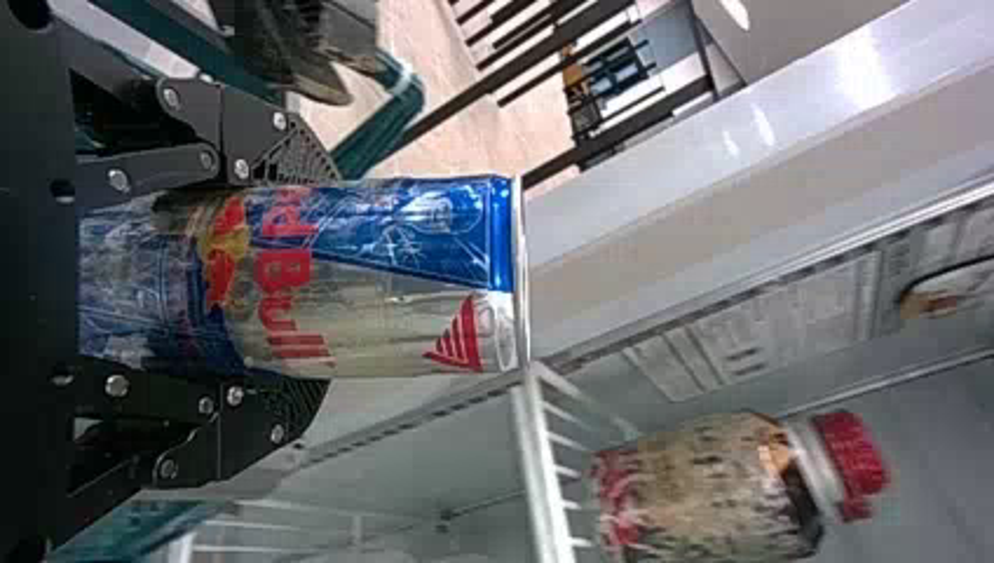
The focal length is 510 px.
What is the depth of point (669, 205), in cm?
21.1
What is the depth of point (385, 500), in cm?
49.8
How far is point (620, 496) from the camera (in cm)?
24.3
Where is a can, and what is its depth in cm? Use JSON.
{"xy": [352, 277], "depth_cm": 11.4}
